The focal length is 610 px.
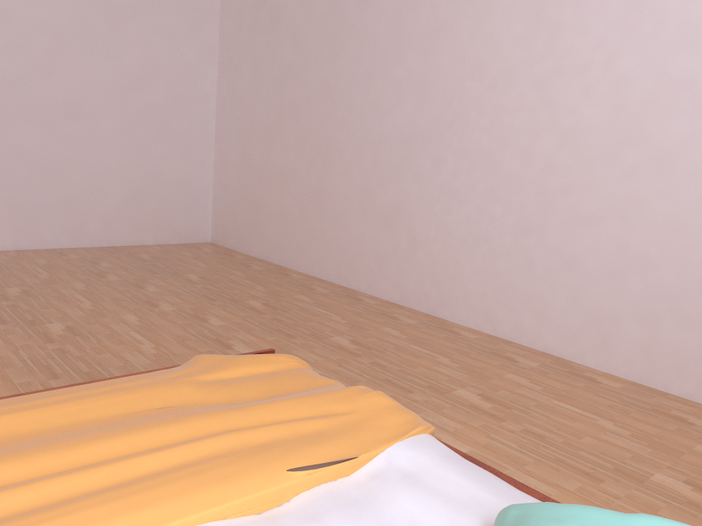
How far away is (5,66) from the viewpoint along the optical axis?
442 cm

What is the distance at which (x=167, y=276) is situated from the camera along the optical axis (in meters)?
4.23

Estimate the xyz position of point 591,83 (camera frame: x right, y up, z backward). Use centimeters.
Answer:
(116, 87, -293)

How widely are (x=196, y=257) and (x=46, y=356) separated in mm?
2493

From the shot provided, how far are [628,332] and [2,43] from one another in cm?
453

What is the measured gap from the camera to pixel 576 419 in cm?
236

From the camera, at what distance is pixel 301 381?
65.1 inches

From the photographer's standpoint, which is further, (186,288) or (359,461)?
(186,288)

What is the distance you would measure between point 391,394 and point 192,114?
387 cm

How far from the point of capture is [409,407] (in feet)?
7.70

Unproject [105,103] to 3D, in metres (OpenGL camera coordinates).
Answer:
(-1.99, 1.30, -4.93)

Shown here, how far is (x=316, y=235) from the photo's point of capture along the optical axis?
15.0 feet

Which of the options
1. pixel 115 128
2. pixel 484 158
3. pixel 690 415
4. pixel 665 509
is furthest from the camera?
pixel 115 128

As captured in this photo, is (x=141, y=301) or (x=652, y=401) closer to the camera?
(x=652, y=401)

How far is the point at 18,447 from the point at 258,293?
279cm

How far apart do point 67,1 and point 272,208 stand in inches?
86.0

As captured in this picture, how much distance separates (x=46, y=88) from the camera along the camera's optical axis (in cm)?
462

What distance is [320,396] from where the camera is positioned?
1.50 metres

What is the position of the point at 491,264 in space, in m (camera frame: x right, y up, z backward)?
(0.79, -0.01, -3.42)

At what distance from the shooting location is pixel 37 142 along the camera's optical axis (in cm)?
465

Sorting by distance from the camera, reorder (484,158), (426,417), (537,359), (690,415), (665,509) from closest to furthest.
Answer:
(665,509)
(426,417)
(690,415)
(537,359)
(484,158)

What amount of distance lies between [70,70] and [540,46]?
3549 mm

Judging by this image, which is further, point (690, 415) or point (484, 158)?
point (484, 158)
